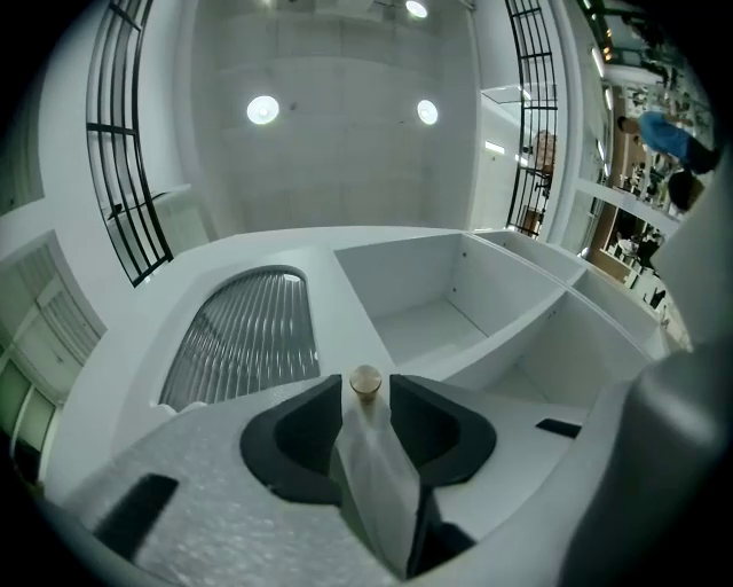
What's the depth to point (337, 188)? Somewhere near 310.0 centimeters.
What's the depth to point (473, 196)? Somewhere near 381.3 centimeters.
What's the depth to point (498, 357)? Somewhere near 18.9 centimeters.
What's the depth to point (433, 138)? Somewhere near 282.1 centimeters.
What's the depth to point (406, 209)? Somewhere near 380.3 centimeters.
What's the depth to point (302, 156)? Somewhere near 254.9 centimeters.
